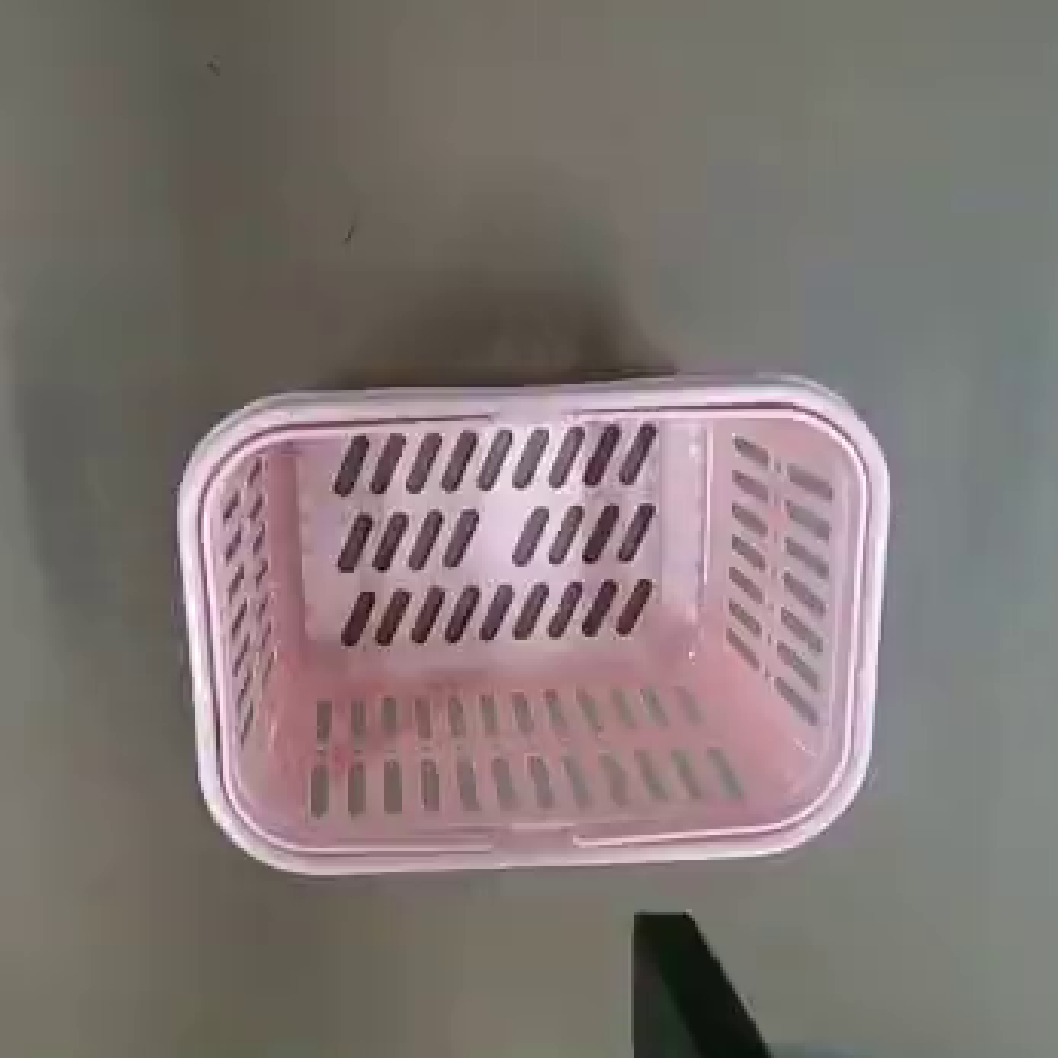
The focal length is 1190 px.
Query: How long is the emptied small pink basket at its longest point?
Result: 27.3cm
